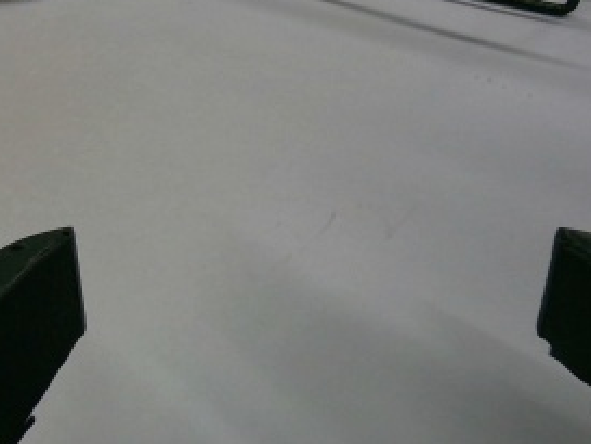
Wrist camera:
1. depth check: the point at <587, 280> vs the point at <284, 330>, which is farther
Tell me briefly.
The point at <284, 330> lies farther out.
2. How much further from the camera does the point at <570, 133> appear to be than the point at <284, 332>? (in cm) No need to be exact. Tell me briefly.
Around 2 centimetres deeper.
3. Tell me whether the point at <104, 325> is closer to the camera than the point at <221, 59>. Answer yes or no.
yes
